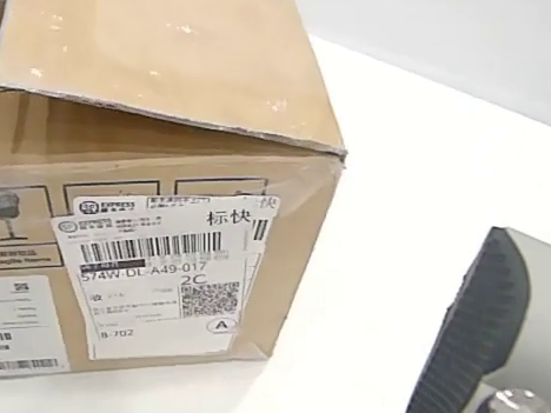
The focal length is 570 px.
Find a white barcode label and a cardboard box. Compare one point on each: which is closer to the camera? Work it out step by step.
White barcode label: pixel (161, 270), depth ≈ 24.6 cm
Cardboard box: pixel (98, 166), depth ≈ 19.3 cm
Comparison: 19.3 < 24.6
Closer to the camera: cardboard box
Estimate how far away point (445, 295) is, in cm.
36.7
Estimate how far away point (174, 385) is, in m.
0.317
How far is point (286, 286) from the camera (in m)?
0.269
